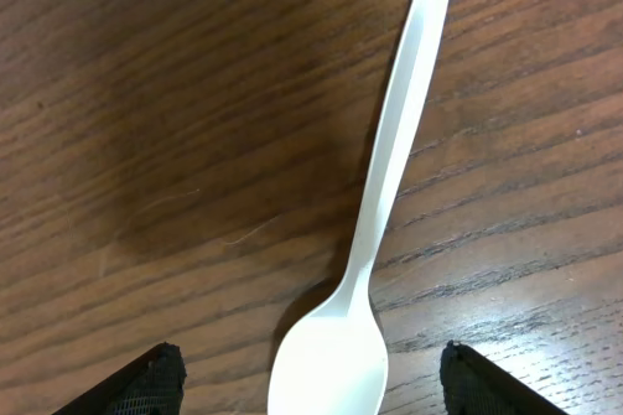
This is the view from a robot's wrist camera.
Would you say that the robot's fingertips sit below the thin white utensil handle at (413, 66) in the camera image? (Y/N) Y
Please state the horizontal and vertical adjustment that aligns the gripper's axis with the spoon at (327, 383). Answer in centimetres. right: 0.7 centimetres, down: 3.3 centimetres
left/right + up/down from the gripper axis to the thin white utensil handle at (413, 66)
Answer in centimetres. right: 3.2 centimetres, up: 6.2 centimetres
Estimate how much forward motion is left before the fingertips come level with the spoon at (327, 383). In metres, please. 0.025 metres
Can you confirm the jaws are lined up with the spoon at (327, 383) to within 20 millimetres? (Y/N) N
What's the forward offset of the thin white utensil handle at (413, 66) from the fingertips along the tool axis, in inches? 2.3 inches
